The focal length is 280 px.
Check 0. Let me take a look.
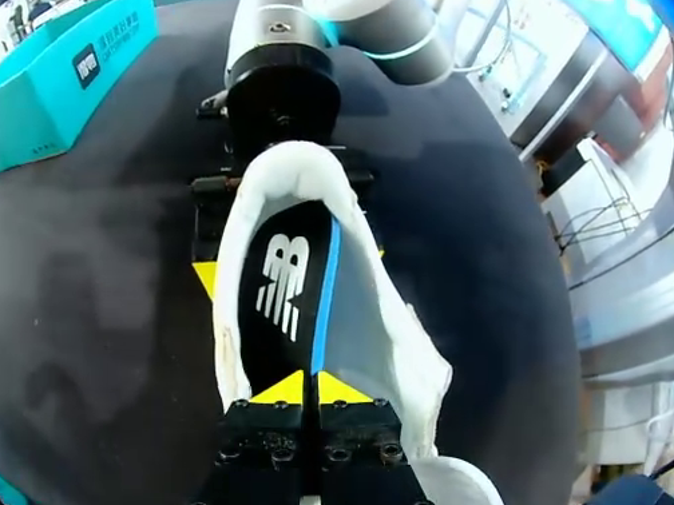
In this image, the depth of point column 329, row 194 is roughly 120 mm.
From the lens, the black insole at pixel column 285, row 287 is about 128 mm away.
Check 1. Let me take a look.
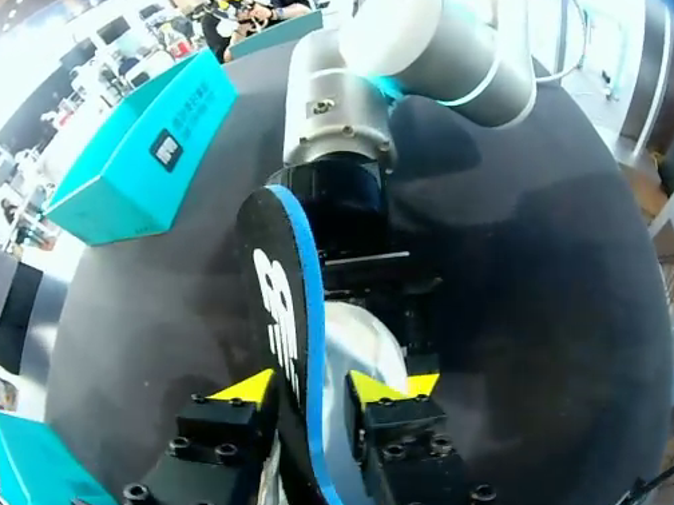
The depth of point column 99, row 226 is 353 mm.
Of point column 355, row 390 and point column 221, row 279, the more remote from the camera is point column 221, row 279.
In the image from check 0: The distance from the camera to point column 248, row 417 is 76 mm.
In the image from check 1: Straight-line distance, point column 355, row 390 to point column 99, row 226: 491 mm.
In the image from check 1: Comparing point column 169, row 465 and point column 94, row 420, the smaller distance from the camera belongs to point column 169, row 465.
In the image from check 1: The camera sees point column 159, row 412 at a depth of 230 mm.
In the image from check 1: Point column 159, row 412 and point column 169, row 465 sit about 264 mm from each other.
